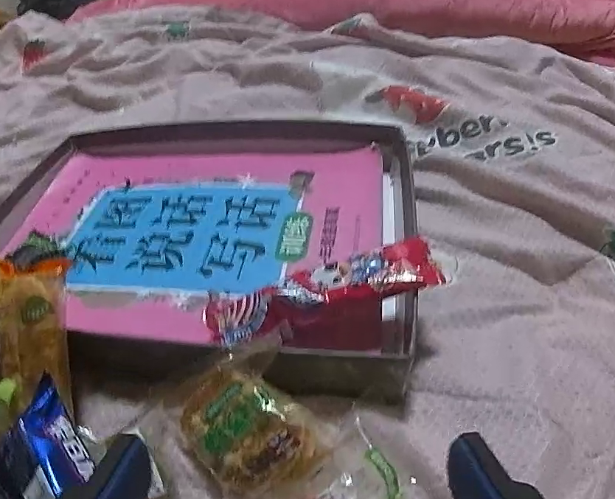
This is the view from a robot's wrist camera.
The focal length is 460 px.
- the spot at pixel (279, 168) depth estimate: 35.6cm
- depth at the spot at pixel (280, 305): 20.9cm
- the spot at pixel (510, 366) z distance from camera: 19.6cm
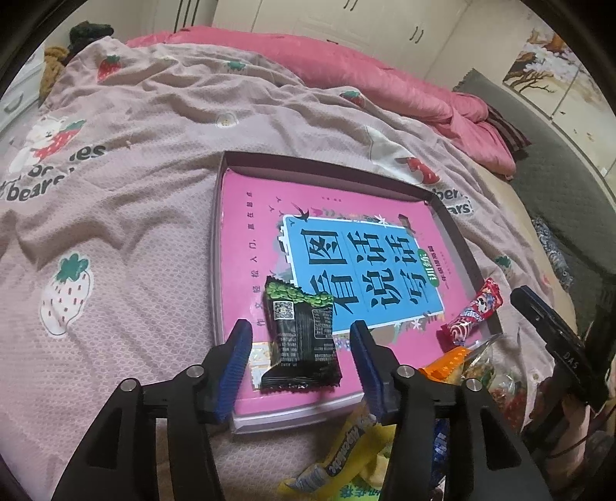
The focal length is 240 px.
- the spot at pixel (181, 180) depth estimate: 19.3cm
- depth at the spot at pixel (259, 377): 13.9cm
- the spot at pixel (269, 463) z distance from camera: 11.0cm
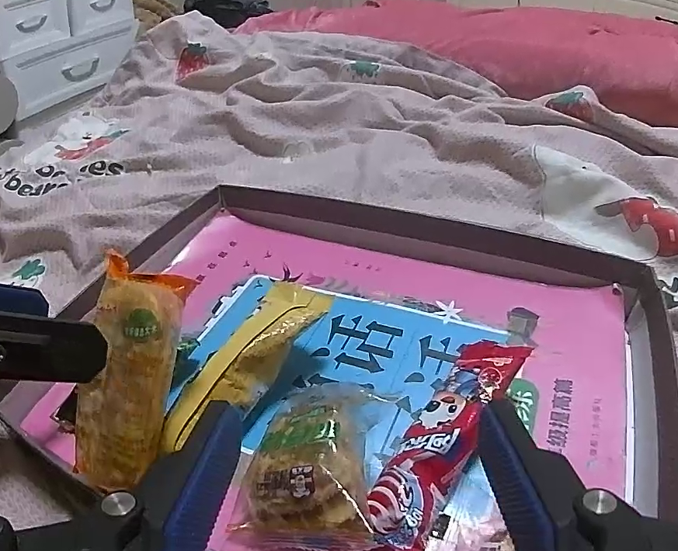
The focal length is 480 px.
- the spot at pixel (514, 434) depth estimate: 9.6cm
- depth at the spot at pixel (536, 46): 57.7cm
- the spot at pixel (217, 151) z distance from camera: 43.7cm
